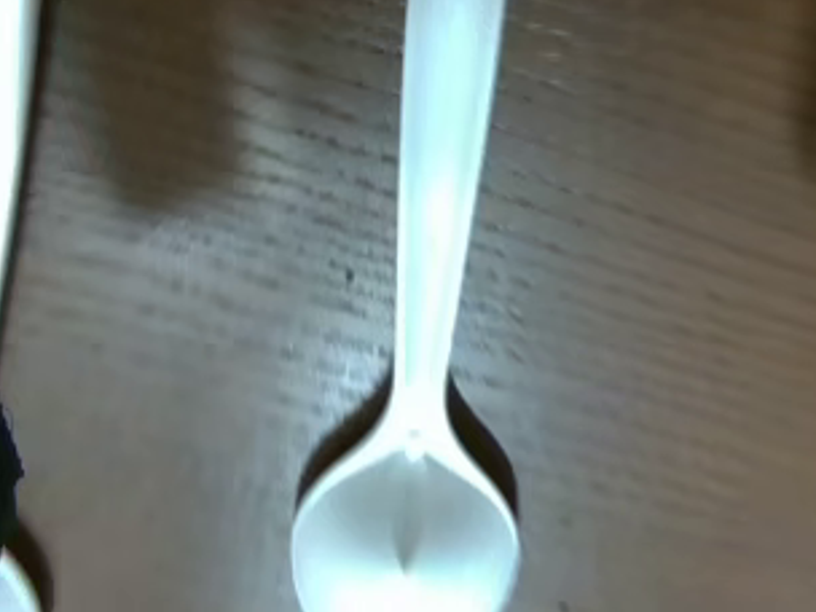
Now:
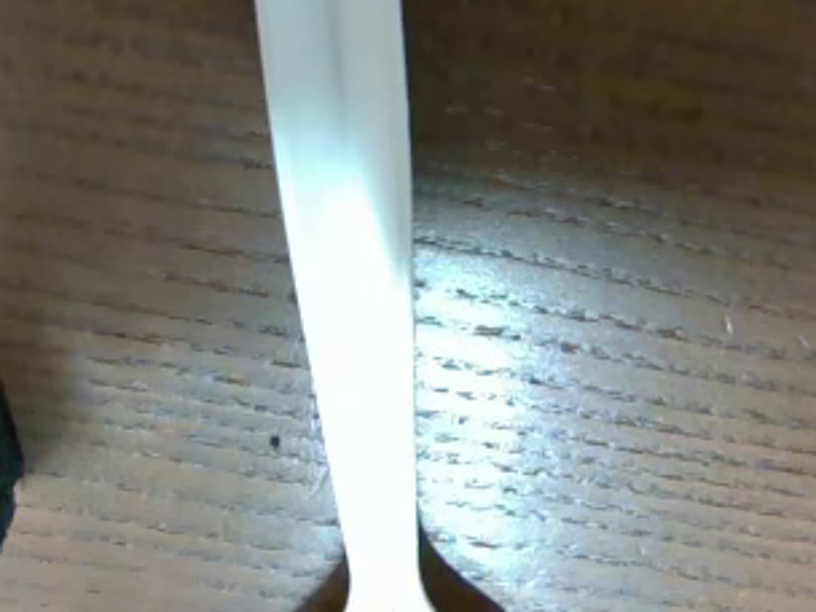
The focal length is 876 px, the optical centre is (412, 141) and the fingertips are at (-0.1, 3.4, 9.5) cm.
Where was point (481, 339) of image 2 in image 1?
[519, 208]
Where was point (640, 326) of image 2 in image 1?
[635, 211]
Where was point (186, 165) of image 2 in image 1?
[330, 46]
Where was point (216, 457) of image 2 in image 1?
[303, 285]
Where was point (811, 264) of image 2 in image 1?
[767, 179]
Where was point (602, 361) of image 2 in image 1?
[604, 237]
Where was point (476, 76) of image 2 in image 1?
[549, 4]
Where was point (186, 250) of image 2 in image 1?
[316, 112]
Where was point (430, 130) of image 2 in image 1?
[512, 40]
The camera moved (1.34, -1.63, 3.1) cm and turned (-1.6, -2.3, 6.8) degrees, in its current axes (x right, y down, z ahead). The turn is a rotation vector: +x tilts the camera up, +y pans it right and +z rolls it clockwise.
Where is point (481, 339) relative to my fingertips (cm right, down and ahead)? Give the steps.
Same point in image 1: (519, 208)
Lens distortion: small
Corrected for the turn = (519, 208) rotated by (1.6, 2.3, -6.8) degrees = (560, 169)
Disparity in y = 169 - 339 = -170 px
Pixels from centre = 169 - 141 = 28 px
Depth = (focal length * move down - pixels from centre * move ahead) / disparity = (876 * (-1.63) - 28 * 3.1) / (-170) = (-1427.88 - 86.8) / (-170) = -1514.68 / (-170) = 8.9 cm
Right of the camera = (x - centre x) * depth / focal length = (481 - 412) * 8.9 / 876 = 0.7 cm
Down from the camera = (y - centre y) * depth / focal length = (339 - 141) * 8.9 / 876 = 2.0 cm
Offset = (right, down, depth) - fingertips = (0.7, 2.0, 8.9) - (-0.1, 3.4, 9.5) = (0.8, -1.4, -0.6) cm
If I closed now, would that point be between the fingertips? maybe
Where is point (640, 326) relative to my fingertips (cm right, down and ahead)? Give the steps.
Same point in image 1: (635, 211)
Lens distortion: small
Corrected for the turn = (635, 211) rotated by (1.6, 2.3, -6.8) degrees = (678, 158)
Disparity in y = 158 - 326 = -168 px
Pixels from centre = 158 - 141 = 17 px
Depth = (focal length * move down - pixels from centre * move ahead) / disparity = (876 * (-1.63) - 17 * 3.1) / (-168) = (-1427.88 - 52.7) / (-168) = -1480.58 / (-168) = 8.8 cm
Right of the camera = (x - centre x) * depth / focal length = (640 - 412) * 8.8 / 876 = 2.3 cm
Down from the camera = (y - centre y) * depth / focal length = (326 - 141) * 8.8 / 876 = 1.9 cm
Offset = (right, down, depth) - fingertips = (2.3, 1.9, 8.8) - (-0.1, 3.4, 9.5) = (2.4, -1.5, -0.7) cm
If I closed now, would that point be between the fingertips? maybe
